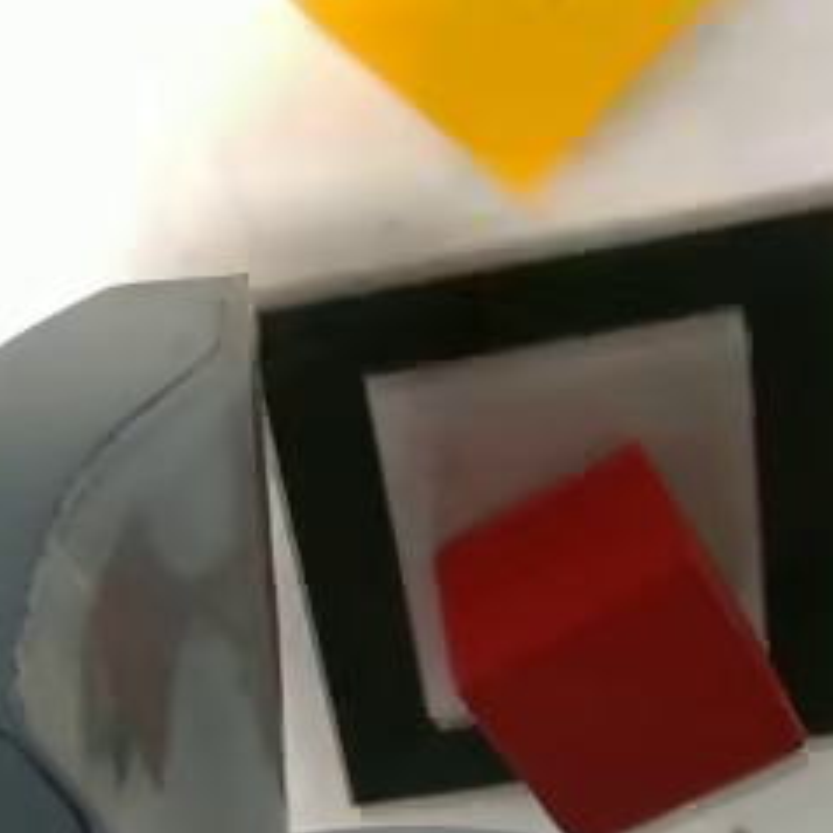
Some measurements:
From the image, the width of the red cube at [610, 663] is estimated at 4.2 centimetres.
